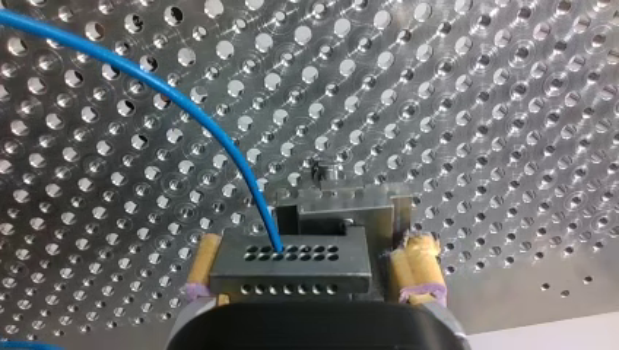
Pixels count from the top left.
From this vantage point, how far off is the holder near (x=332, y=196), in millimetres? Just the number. 133
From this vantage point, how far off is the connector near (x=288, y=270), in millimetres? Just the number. 111
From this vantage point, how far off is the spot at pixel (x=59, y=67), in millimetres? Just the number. 223
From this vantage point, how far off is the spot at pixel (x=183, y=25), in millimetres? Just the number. 216
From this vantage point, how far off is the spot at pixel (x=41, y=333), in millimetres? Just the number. 313
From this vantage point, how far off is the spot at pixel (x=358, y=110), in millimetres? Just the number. 241
